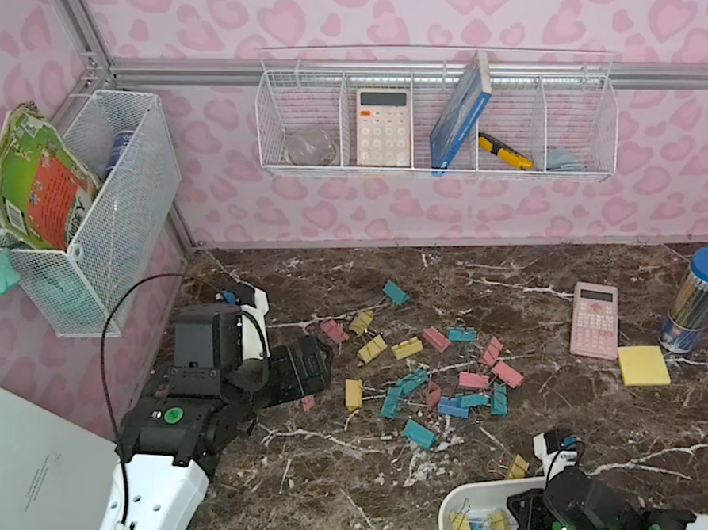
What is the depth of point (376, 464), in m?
0.93
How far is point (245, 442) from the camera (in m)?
0.96
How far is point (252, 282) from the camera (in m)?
1.18
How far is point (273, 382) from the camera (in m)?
0.66
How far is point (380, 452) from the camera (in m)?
0.94
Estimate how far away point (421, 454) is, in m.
0.94
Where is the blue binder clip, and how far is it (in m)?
(476, 528), 0.843 m
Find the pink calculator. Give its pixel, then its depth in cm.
(594, 322), 108.2 cm
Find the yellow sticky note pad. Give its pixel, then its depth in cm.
(640, 367), 103.5 cm
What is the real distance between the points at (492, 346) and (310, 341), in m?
0.44
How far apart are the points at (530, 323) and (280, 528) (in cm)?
54.9
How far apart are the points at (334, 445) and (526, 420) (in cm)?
31.6
